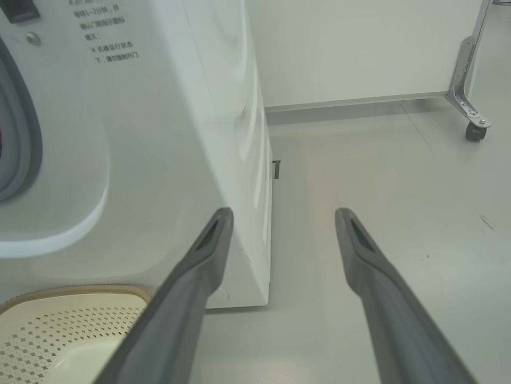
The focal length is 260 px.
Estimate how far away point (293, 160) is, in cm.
71.2
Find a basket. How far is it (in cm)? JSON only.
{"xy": [47, 339], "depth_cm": 39.0}
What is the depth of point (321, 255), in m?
0.493
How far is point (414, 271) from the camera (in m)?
0.449
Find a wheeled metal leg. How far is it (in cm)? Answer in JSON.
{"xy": [478, 126], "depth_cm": 64.6}
